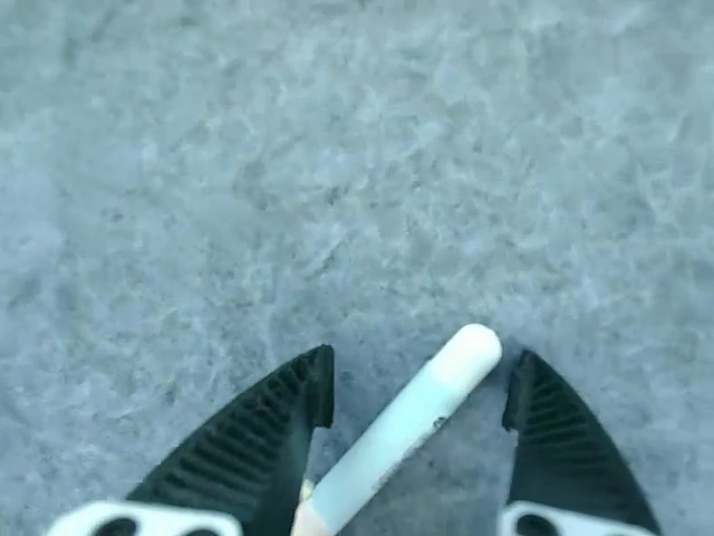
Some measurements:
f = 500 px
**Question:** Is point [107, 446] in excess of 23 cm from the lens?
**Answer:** no

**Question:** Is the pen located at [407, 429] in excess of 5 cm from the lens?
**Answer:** yes

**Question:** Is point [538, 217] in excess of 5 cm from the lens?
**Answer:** yes

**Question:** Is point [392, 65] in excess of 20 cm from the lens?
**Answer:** no

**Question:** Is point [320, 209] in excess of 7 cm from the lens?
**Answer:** yes

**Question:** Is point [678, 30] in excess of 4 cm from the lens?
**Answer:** yes

